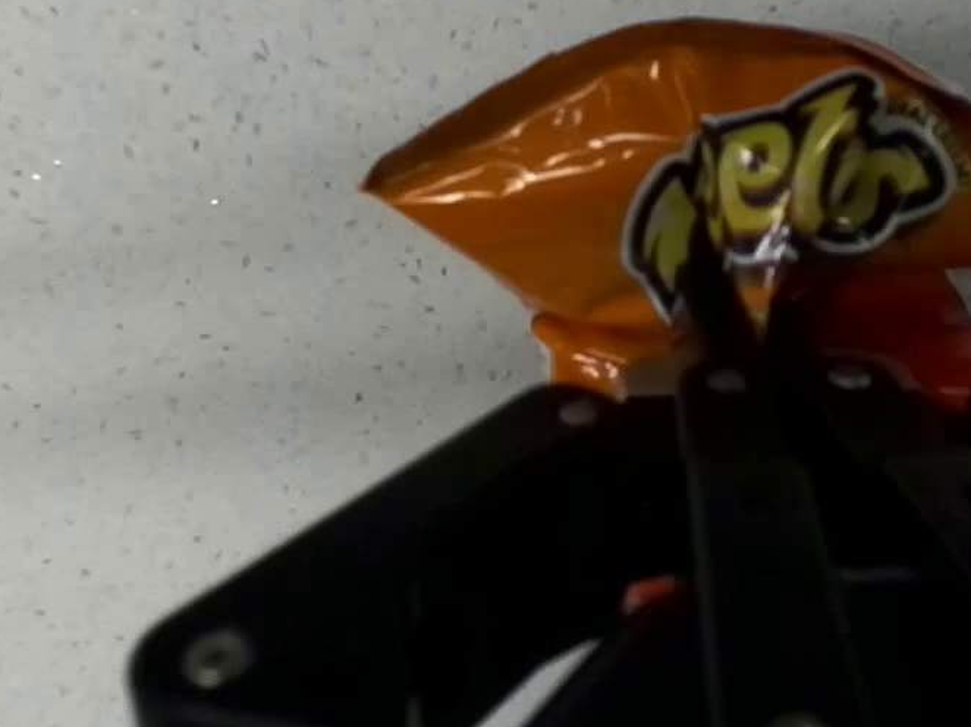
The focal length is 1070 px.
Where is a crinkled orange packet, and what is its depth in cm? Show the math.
Pixel: (747, 128)
Edges: (701, 20), (765, 306)
Apparent size = √((765 - 701)² + (306 - 20)²) = 293 px
Actual size ≈ 4.1 cm
Distance from the camera = focal length · actual size / apparent size = 1070 · 4.1 / 293 = 15.0 cm
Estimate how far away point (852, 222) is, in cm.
14.5
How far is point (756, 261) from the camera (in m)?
0.145
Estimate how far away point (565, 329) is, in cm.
16.5
